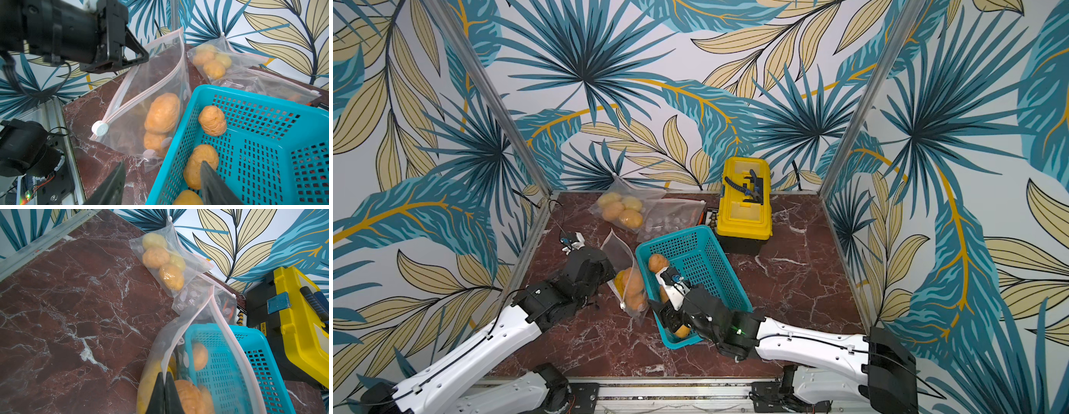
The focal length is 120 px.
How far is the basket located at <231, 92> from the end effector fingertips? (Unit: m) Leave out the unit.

0.257

